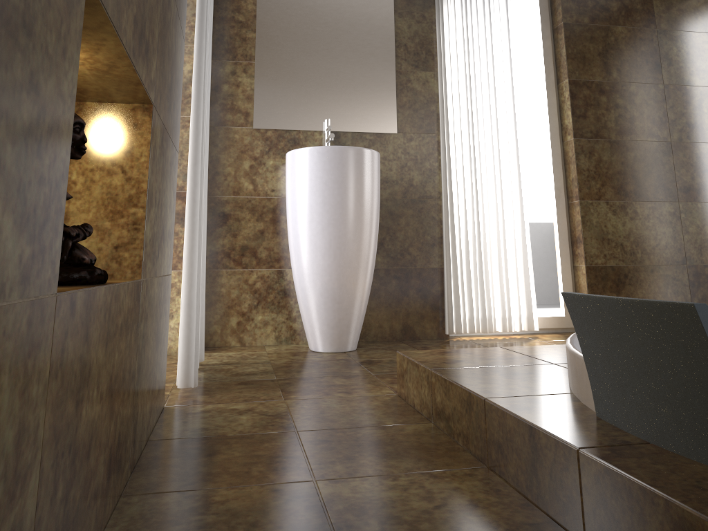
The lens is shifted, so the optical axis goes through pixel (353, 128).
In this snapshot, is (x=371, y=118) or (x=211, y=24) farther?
(x=371, y=118)

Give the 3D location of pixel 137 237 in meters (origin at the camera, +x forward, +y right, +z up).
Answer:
(1.19, -0.43, -0.22)

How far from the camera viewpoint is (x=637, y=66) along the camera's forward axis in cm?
363

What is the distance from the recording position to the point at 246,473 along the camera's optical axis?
112cm

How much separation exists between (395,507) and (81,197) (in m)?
0.80

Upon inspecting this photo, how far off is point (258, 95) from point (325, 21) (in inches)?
22.2

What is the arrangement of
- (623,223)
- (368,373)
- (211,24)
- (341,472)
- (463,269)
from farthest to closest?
(623,223) → (463,269) → (211,24) → (368,373) → (341,472)

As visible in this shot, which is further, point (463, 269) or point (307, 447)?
point (463, 269)

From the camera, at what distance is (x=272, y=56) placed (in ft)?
10.5

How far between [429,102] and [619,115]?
1.17 meters

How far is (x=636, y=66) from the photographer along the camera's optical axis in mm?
3625

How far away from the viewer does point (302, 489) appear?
40.9 inches

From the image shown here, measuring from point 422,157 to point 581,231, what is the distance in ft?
3.25

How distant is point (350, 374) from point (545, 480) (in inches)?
49.3

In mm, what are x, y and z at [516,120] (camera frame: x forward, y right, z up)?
(3382, 922, 42)

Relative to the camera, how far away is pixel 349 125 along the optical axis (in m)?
3.19

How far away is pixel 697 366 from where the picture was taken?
778 mm

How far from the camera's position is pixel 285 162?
121 inches

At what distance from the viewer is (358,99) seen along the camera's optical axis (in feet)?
10.6

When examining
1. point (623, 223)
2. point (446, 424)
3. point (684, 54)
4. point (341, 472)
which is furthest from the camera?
point (684, 54)

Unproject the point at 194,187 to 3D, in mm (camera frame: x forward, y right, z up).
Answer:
(1929, -515, -193)

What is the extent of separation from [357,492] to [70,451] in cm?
54
